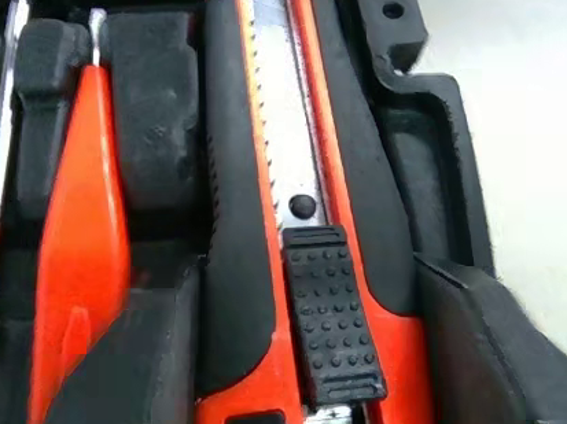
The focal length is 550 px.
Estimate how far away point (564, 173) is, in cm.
12.8
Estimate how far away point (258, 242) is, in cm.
9.3
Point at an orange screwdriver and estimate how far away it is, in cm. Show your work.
Location: (84, 277)
Edge pixels: (44, 234), (128, 240)
Size in pixels = √((128 − 44)² + (240 − 234)²) = 84 px
True size ≈ 1.5 cm
Distance = focal length × true size / size in pixels = 550 × 1.5 / 84 = 9.8 cm
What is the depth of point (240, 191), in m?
0.10
